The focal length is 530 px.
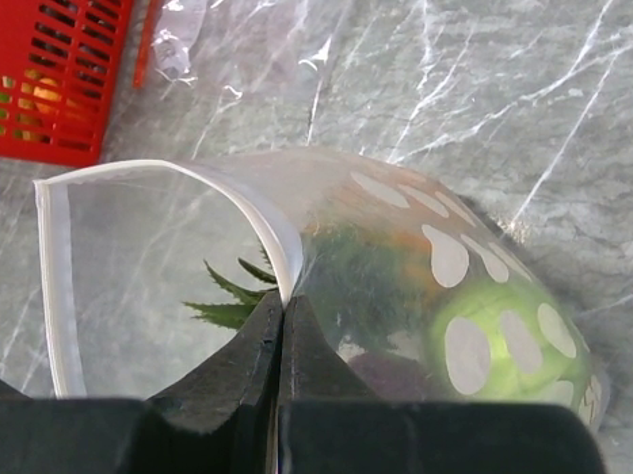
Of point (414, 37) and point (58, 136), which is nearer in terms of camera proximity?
point (414, 37)

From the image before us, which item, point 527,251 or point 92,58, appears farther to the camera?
point 92,58

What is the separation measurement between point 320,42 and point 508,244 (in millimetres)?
235

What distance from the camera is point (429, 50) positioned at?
406mm

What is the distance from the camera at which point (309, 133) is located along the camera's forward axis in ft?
1.49

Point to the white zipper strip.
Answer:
(58, 293)

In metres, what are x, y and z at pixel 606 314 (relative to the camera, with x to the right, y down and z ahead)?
(0.177, 0.048, 0.326)

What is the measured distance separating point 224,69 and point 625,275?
0.38m

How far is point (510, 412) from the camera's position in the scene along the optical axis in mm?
34

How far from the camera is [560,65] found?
14.05 inches

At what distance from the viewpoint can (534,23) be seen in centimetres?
36.8

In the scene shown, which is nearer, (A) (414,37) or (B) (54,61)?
(A) (414,37)

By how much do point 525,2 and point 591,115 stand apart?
97 mm

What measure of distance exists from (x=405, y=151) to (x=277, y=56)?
161 mm

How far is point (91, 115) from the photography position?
0.57 m

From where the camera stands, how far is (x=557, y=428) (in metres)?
0.03

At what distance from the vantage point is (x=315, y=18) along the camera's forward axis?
1.524ft

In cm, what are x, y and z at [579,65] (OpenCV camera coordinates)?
(17.2, -11.2, 35.1)

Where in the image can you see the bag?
[403, 222]
